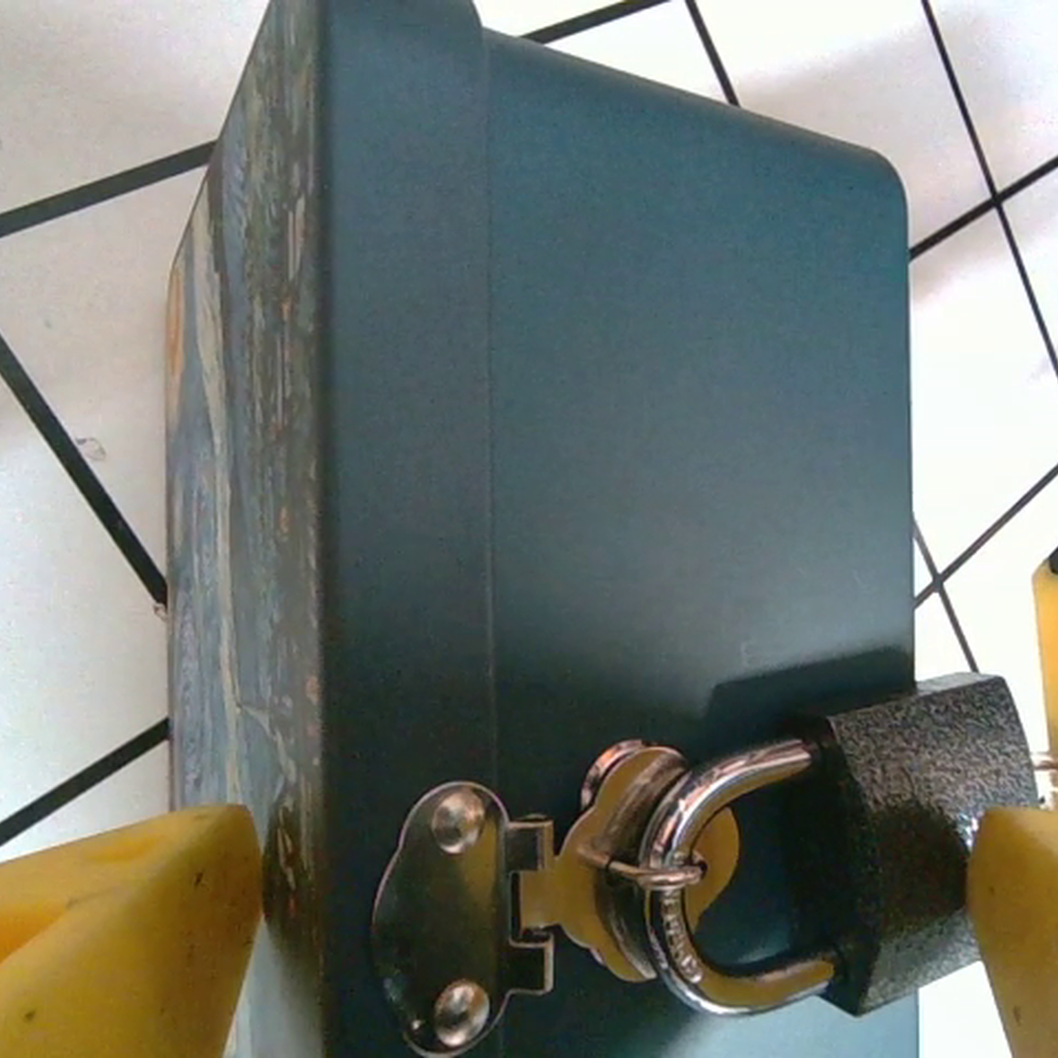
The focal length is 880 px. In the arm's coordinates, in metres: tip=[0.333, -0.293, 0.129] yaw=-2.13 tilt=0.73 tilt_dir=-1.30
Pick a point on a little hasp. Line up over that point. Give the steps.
Little hasp: at (477, 913)
Where the gripper would land: (615, 851)
Offset right in the image ≈ -0.019 m
Offset up in the image ≈ -0.001 m
Image right, in the arm's axes = (cos(yaw), sin(yaw)) = (cos(-2.13), sin(-2.13)) = (-0.531, -0.848)
Image up, in the arm's axes = (-sin(yaw), cos(yaw)) = (0.848, -0.531)
Move = offset right × image right + offset up × image up = -0.019 × (-0.531, -0.848) + (-0.001) × (0.848, -0.531) = (0.009, 0.017) m
Goal = tip + move = (0.333, -0.293) + (0.009, 0.017) = (0.342, -0.276) m
Distance to move = √(0.009² + 0.017²) = 0.019 m
Lined up to begin with (within 0.02 m)? 0.019 < 0.02, so yes
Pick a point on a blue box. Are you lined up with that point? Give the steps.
Blue box: at (629, 397)
Where the gripper would land: (615, 851)
Offset right in the image ≈ -0.004 m
Offset up in the image ≈ 0.047 m
Image right, in the arm's axes = (cos(yaw), sin(yaw)) = (cos(-2.13), sin(-2.13)) = (-0.531, -0.848)
Image up, in the arm's axes = (-sin(yaw), cos(yaw)) = (0.848, -0.531)
Move = offset right × image right + offset up × image up = -0.004 × (-0.531, -0.848) + 0.047 × (0.848, -0.531) = (0.042, -0.022) m
Goal = tip + move = (0.333, -0.293) + (0.042, -0.022) = (0.375, -0.315) m
Distance to move = √(0.042² + (-0.022)²) = 0.047 m
Lined up (within 0.02 m)? 0.047 ≥ 0.02, so no
